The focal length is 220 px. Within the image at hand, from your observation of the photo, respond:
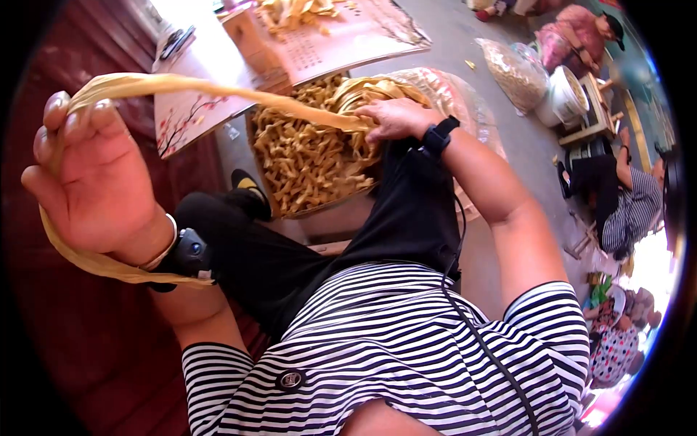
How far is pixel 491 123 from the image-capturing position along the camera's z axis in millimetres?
551

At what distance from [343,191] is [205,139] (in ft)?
1.98

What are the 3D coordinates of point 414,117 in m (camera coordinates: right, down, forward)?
(0.111, -0.130, 0.313)

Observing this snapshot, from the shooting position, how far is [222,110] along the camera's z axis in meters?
0.33

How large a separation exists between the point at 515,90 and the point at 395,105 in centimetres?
107.1

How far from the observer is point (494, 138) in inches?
22.01

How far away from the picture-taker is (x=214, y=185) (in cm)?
75.6

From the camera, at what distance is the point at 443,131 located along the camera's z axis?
0.925 ft

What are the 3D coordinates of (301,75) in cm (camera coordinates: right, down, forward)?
(-6.9, -21.7, 33.5)

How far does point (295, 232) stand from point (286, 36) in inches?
24.57

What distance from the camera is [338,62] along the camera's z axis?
34.2 cm

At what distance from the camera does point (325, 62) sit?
0.34 m

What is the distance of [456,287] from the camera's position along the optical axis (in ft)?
1.15

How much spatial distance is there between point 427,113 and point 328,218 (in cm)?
57.0

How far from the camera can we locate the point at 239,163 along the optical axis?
33.27 inches

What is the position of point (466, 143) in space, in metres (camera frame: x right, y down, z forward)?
(0.173, -0.081, 0.266)
